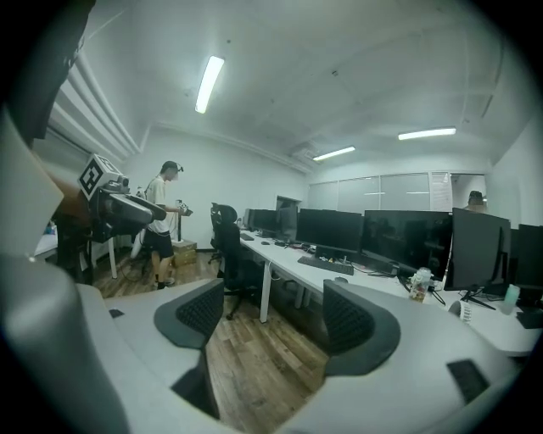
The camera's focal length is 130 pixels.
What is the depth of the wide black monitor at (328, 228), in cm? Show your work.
Actual size ≈ 31.4 cm
Edges: (327, 247), (331, 210)
Apparent size = √((331 − 327)² + (247 − 210)²) = 37 px
Distance from the camera = focal length × actual size ÷ apparent size = 130 × 31.4 ÷ 37 = 110.3 cm
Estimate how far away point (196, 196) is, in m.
2.690
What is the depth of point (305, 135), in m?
3.249
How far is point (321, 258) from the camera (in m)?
1.058
